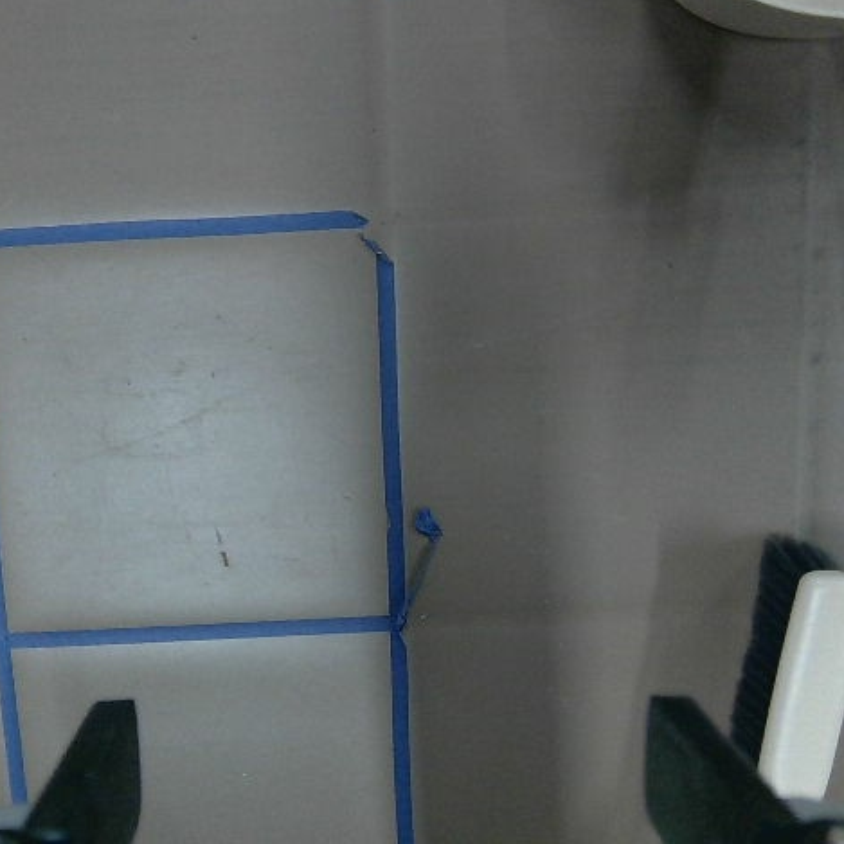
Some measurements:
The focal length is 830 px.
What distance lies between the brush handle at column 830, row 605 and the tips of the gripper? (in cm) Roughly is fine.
38 centimeters.
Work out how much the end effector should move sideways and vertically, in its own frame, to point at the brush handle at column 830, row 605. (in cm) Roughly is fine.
Right: 25 centimeters / down: 8 centimeters.
